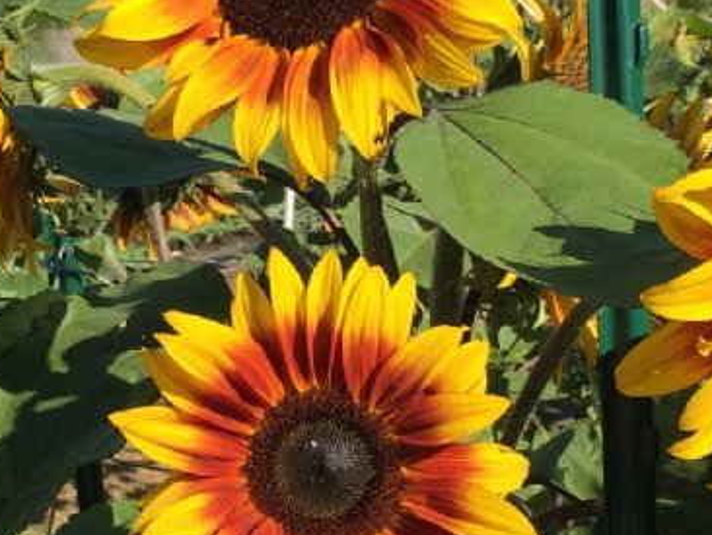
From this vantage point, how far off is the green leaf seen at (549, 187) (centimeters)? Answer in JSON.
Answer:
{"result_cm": 61.5}
